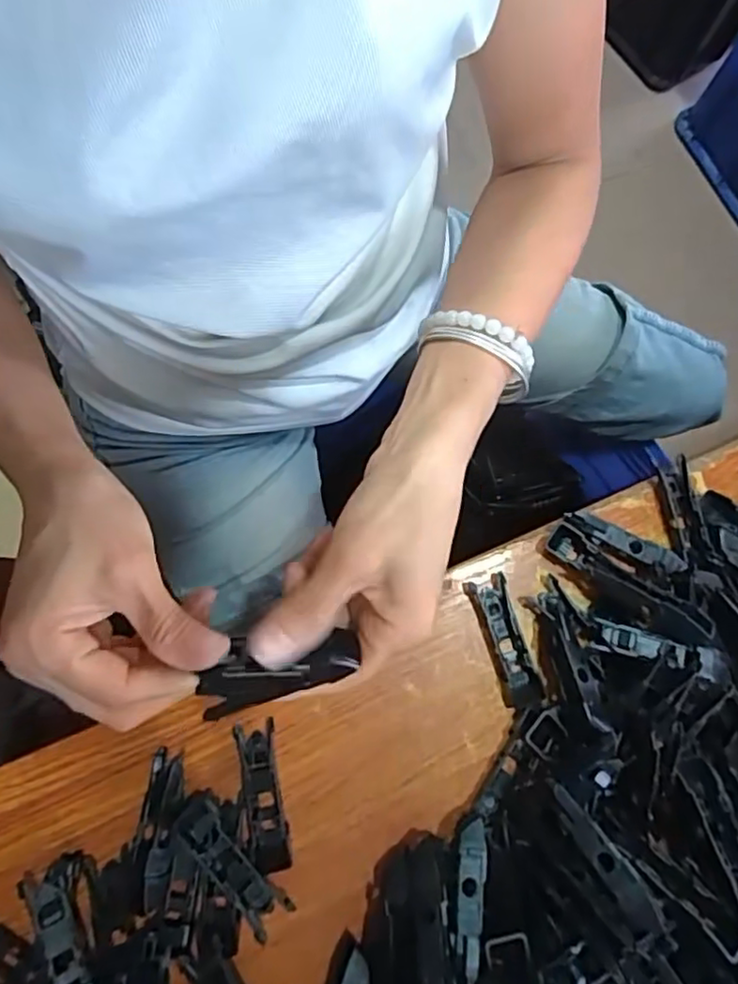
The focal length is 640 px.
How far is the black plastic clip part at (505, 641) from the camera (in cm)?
35.1
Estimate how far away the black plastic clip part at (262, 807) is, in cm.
32.2
